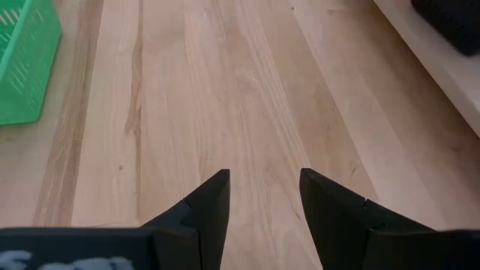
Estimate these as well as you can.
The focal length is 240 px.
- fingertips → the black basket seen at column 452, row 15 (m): 0.261
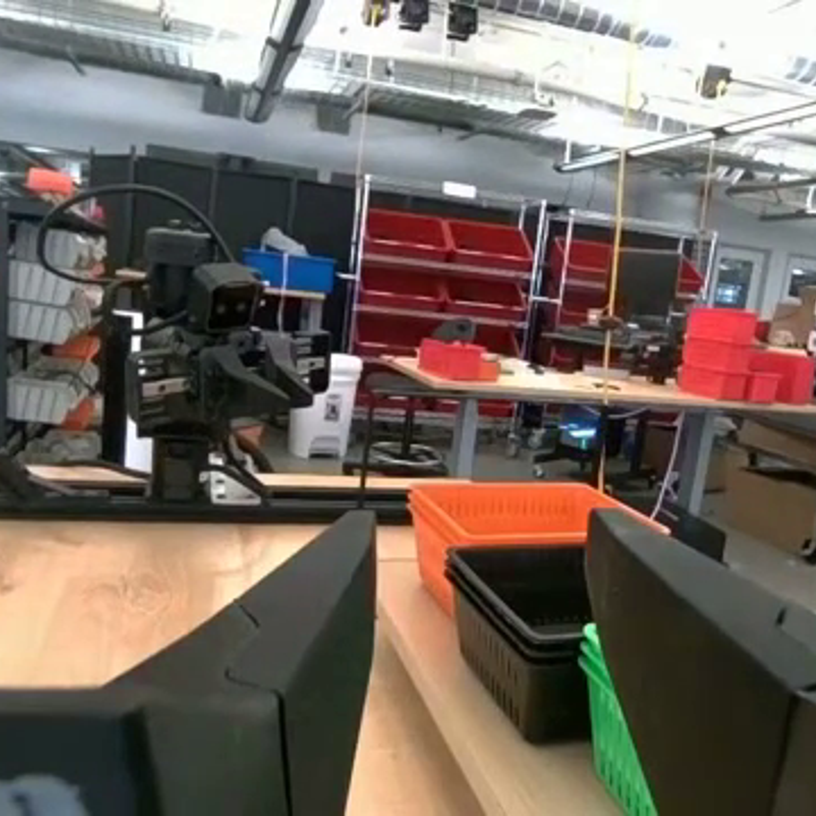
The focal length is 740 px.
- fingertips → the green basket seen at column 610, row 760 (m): 0.262
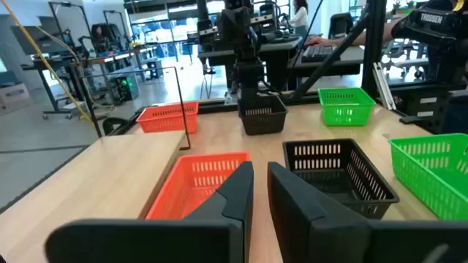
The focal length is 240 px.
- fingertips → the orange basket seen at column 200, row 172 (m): 0.299
